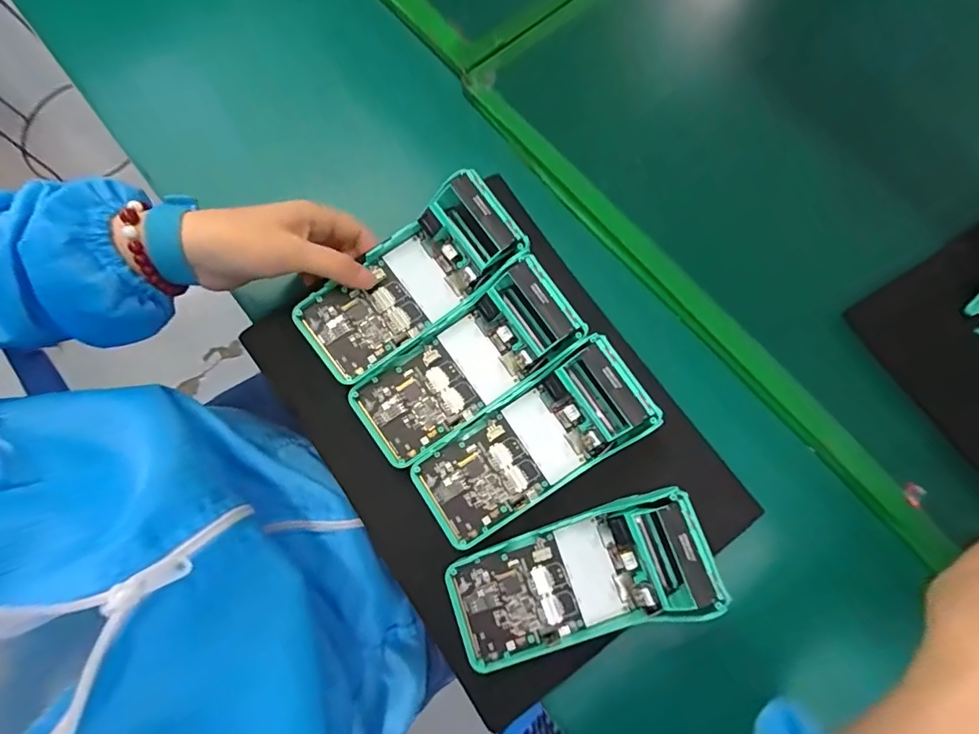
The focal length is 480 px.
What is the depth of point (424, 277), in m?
0.338
